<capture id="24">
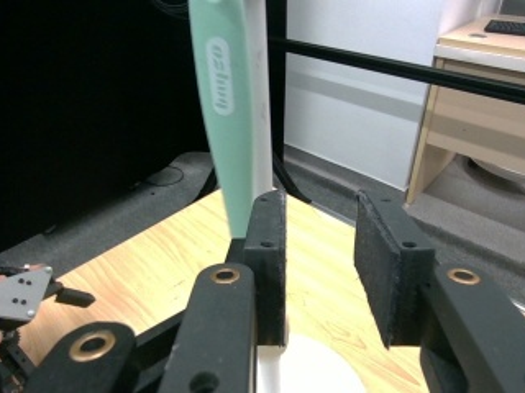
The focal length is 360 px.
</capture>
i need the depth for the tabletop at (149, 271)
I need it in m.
0.57 meters
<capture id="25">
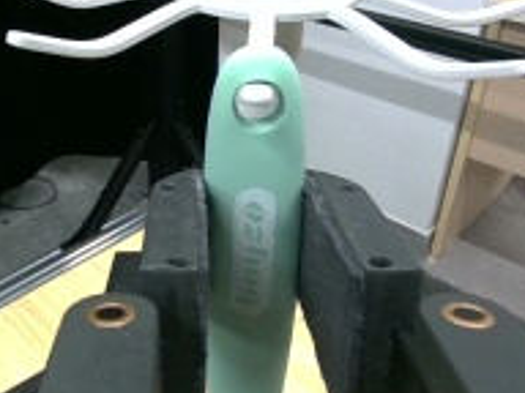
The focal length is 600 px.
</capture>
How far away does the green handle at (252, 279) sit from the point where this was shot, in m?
0.11 meters
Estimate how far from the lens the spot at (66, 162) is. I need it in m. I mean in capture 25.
2.06 meters
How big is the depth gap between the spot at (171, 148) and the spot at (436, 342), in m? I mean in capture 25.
1.65 meters
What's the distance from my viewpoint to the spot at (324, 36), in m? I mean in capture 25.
1.63 meters
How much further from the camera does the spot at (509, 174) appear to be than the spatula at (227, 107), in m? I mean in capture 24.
1.55 meters
